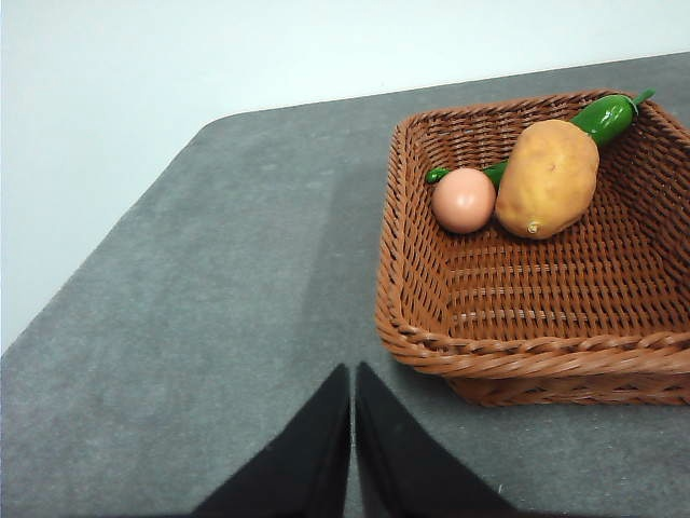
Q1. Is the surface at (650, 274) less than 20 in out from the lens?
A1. Yep

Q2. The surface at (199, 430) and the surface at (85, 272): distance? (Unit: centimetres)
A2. 22.0

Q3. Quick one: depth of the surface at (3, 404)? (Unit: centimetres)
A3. 29.5

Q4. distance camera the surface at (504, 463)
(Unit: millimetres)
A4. 218

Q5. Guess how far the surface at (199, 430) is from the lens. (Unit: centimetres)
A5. 25.7

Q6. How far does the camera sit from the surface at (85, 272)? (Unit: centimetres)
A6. 40.7

